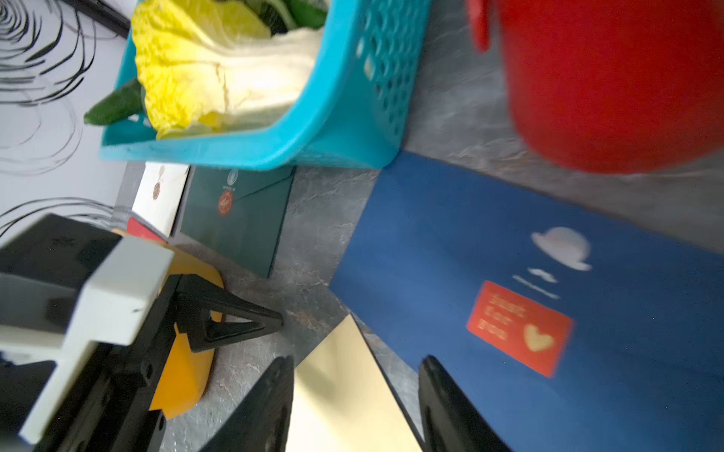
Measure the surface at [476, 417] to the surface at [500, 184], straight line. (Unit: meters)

About 0.109m apart.

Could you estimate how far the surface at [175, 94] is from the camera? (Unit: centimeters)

It's 19.0cm away.

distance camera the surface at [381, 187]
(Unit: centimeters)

Approximately 18.1cm.

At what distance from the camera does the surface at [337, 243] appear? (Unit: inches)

7.8in or so.

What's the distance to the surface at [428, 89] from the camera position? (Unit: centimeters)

Roughly 17.2cm from the viewpoint.

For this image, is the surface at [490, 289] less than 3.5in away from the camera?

no

